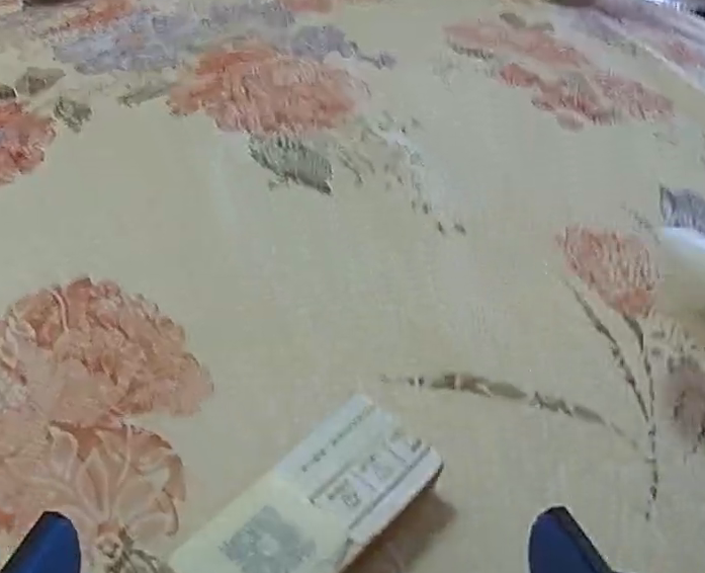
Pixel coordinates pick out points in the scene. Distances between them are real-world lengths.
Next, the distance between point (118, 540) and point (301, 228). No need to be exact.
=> roughly 14 centimetres
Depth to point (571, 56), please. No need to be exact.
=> roughly 44 centimetres
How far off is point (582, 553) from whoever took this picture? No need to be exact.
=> roughly 9 centimetres
